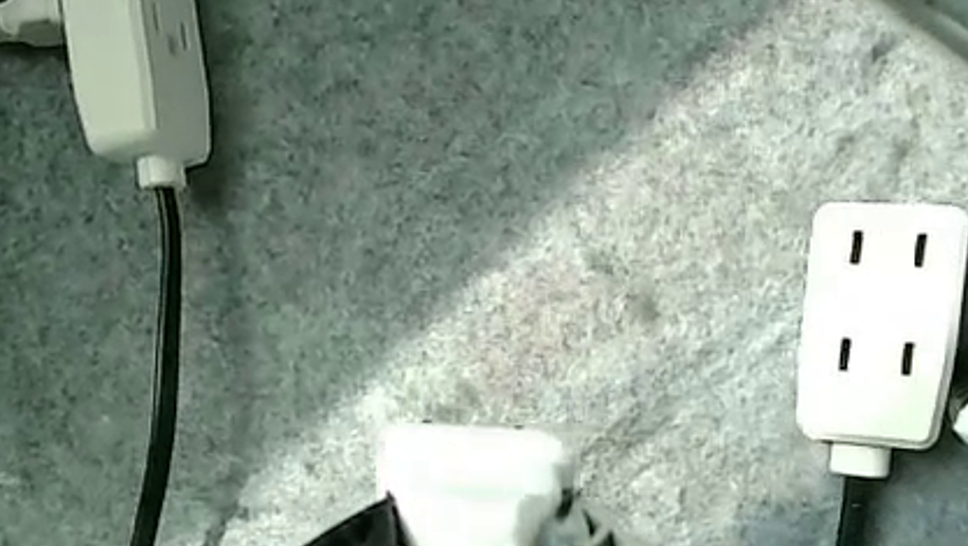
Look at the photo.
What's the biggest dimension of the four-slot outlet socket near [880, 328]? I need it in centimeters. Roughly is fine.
Around 5 centimetres, longest side.

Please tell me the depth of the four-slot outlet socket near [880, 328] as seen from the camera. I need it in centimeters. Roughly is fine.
Close to 22 centimetres.

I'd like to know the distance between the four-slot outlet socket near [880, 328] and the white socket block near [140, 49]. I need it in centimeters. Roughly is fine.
The distance is about 17 centimetres.

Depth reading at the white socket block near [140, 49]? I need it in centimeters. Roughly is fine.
It's 23 centimetres away.

